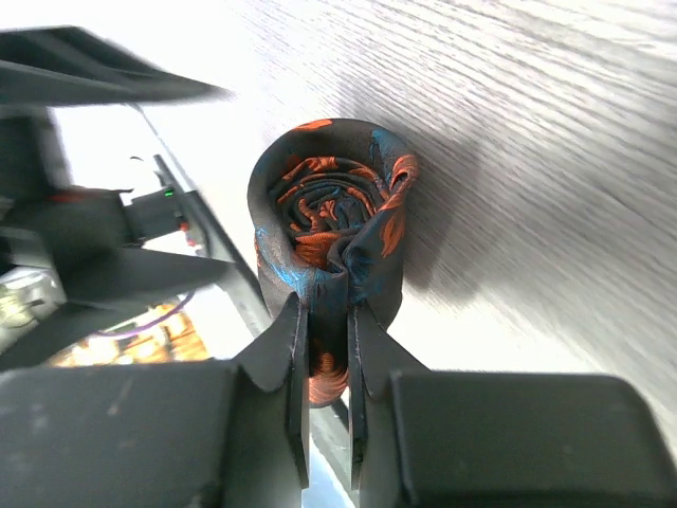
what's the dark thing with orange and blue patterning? Rolled-up fabric, possibly a necktie
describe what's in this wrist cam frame A gripper's dark jaws are pinching the edge of a rolled-up patterned cloth over a pale wood-grain surface, with another dark gripper blurred at the left.
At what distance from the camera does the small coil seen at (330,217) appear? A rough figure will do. 15 centimetres
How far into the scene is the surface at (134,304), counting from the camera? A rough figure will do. 21 centimetres
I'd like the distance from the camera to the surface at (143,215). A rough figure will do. 53 centimetres
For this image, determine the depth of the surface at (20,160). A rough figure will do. 20 centimetres
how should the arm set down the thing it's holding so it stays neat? Lower it gently and keep it upright before opening the jaws, so the roll doesn't unwind.
